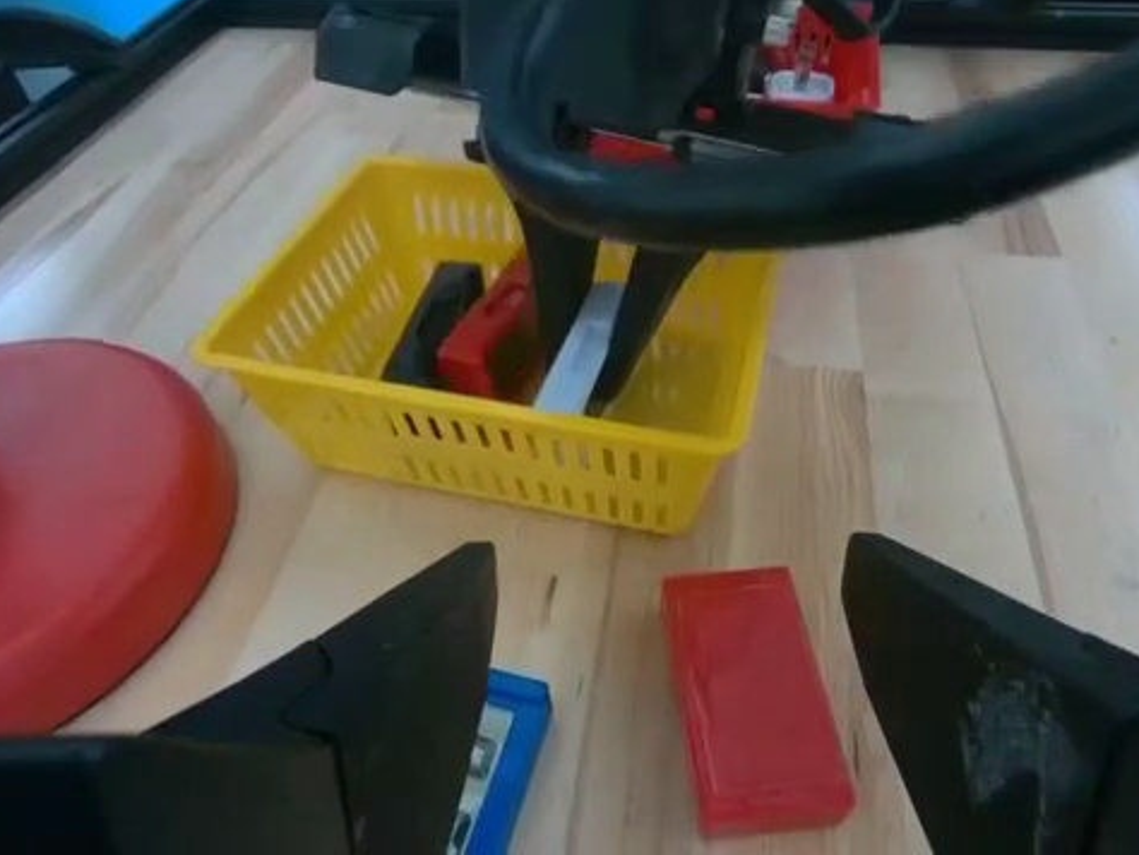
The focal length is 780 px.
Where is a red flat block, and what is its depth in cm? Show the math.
Position in the image: (753, 695)
Edges: (680, 712), (825, 688)
Apparent size = sqrt((825 - 680)^2 + (712 - 688)^2) = 147 px
Real size: about 3.5 cm
Distance = focal length * real size / apparent size = 780 * 3.5 / 147 = 18.6 cm
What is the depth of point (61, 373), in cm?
25.5
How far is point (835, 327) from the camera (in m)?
0.298
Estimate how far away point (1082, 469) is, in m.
0.248
